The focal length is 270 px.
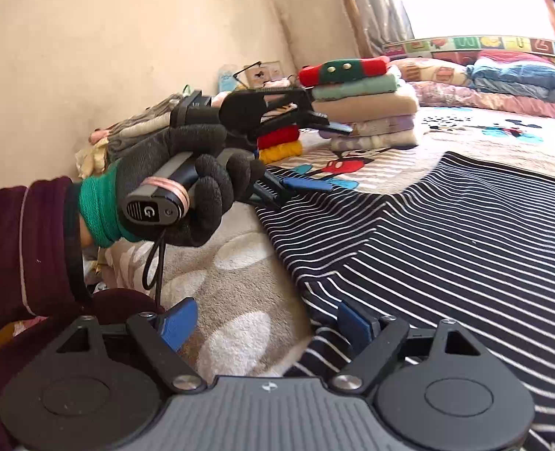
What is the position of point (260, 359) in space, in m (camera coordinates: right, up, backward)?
(-0.011, -0.090, -0.169)

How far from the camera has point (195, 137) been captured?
0.197 meters

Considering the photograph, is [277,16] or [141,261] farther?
[277,16]

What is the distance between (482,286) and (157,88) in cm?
199.0

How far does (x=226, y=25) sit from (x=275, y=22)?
540 millimetres

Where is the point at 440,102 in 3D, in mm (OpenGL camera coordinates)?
(776, 592, -1042)

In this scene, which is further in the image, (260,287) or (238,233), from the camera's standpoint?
(238,233)

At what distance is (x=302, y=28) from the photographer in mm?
1956

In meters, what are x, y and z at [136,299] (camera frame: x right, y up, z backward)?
(-0.142, -0.074, -0.244)

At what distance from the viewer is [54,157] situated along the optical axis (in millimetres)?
1255

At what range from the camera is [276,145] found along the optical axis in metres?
0.664

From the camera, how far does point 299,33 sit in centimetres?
201.2

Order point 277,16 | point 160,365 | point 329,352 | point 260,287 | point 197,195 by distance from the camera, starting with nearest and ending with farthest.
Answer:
point 160,365
point 329,352
point 197,195
point 260,287
point 277,16

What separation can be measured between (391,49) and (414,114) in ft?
4.757

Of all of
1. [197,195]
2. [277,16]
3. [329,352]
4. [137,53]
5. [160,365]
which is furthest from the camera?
[277,16]

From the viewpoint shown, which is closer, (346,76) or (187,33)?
(346,76)

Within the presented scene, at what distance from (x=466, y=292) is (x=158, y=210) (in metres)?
0.219

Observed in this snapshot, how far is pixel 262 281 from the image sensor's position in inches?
9.66

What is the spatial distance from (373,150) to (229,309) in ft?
1.524

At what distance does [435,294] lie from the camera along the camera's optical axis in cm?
16.7

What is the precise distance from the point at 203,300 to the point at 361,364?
0.681 ft

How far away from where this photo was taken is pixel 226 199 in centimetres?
19.8

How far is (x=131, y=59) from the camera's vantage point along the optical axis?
4.676 feet
